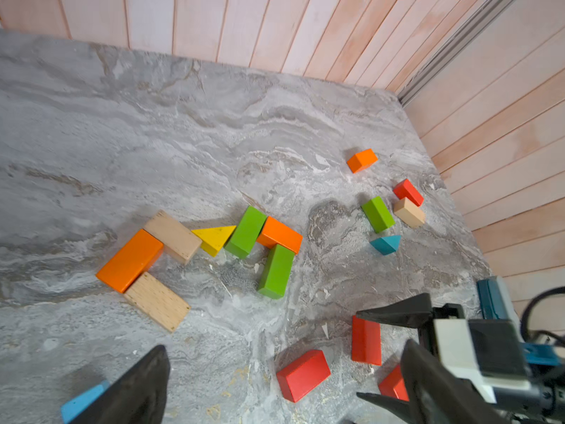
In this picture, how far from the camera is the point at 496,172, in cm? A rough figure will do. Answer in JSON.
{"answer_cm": 61}
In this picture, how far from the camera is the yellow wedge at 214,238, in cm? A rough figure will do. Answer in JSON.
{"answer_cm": 29}
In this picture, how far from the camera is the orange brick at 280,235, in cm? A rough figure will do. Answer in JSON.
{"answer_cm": 33}
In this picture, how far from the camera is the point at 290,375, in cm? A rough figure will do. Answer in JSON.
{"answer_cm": 27}
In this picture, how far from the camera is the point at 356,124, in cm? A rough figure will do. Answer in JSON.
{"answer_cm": 56}
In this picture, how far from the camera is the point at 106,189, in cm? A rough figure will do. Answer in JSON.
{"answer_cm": 28}
